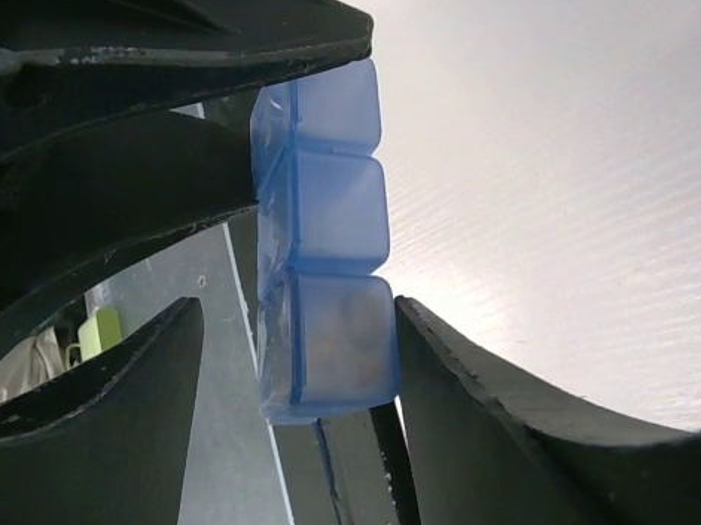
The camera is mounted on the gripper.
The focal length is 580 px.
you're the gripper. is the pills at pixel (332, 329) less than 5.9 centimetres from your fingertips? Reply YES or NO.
YES
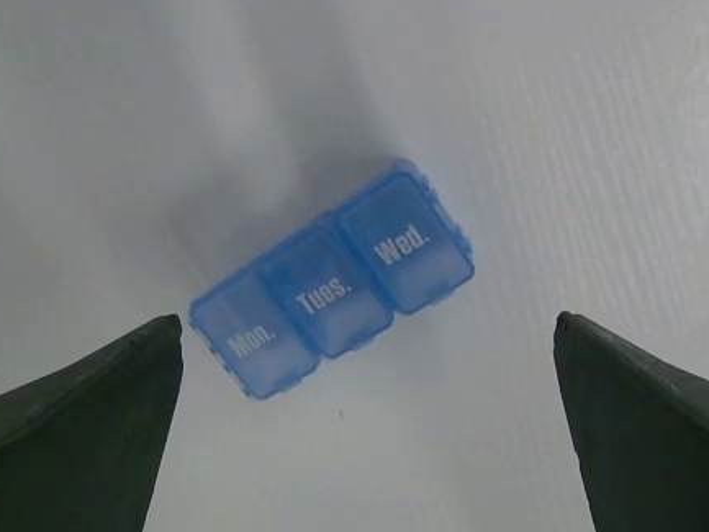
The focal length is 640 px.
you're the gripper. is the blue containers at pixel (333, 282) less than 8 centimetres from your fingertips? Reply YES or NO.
YES
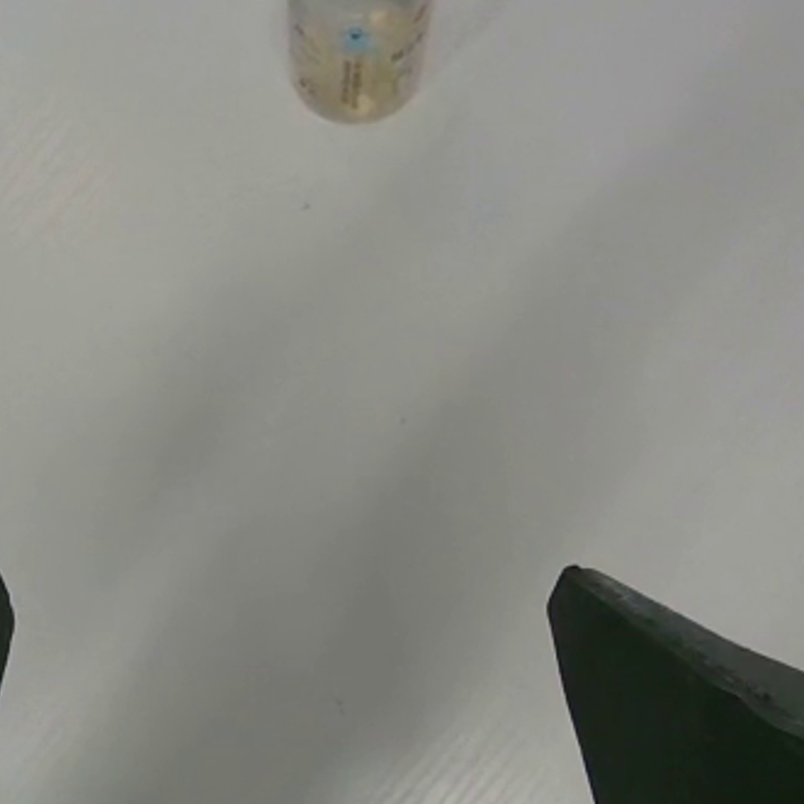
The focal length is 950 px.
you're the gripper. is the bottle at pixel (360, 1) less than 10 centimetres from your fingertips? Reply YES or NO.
NO
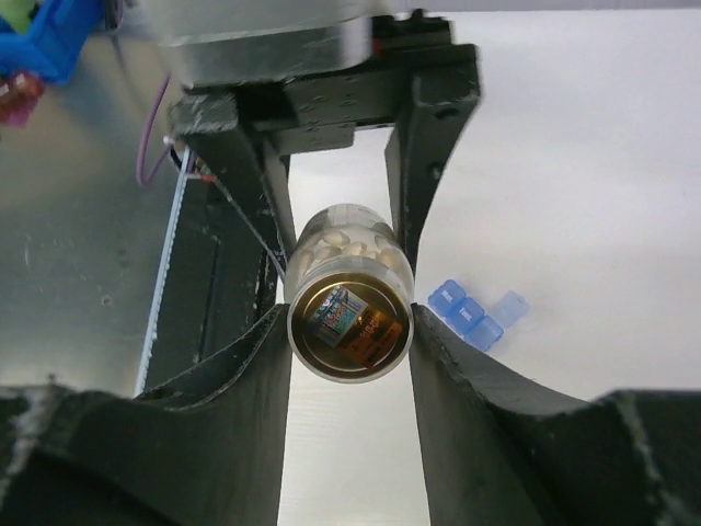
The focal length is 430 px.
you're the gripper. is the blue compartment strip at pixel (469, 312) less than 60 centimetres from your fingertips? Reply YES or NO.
YES
